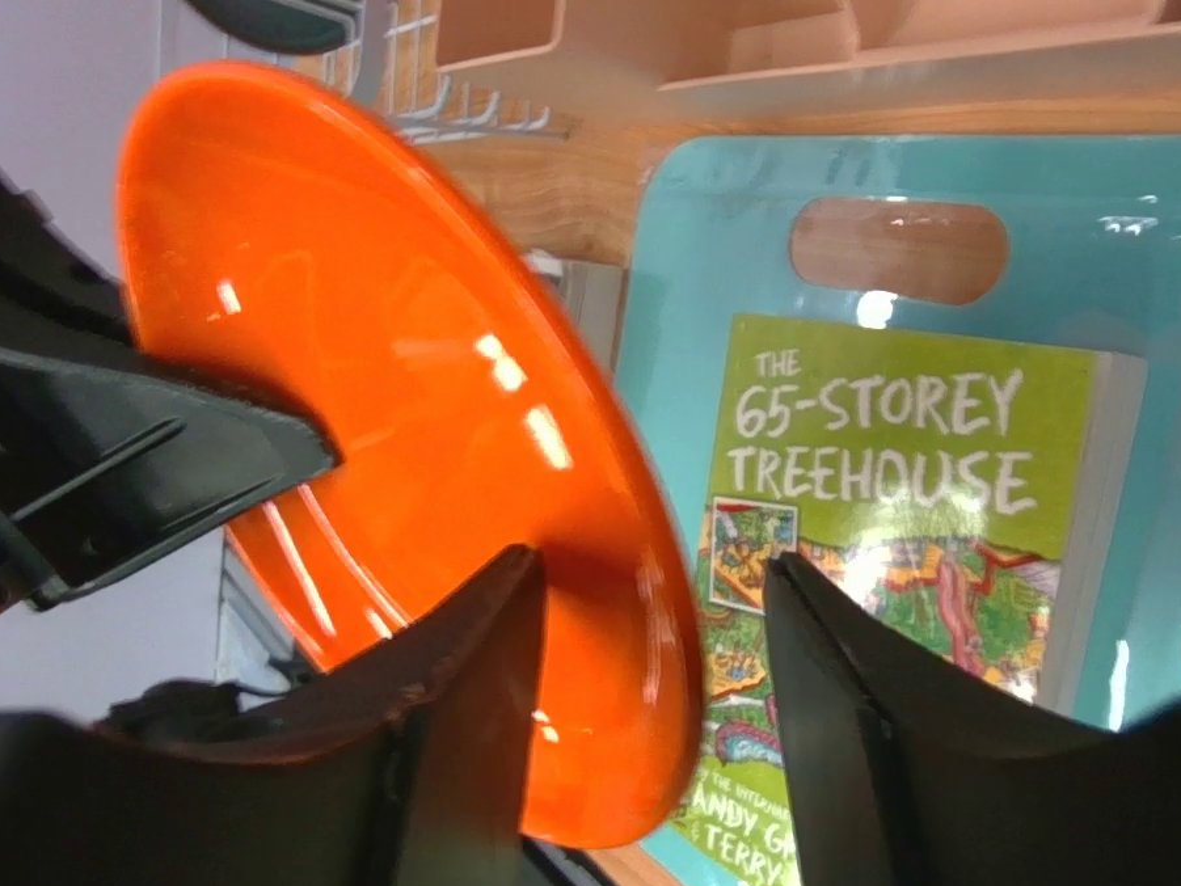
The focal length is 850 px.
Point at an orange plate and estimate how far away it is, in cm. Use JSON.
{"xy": [329, 283], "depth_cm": 15.4}
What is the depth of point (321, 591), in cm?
20.7
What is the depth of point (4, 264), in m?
0.19
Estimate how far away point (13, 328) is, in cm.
17.8
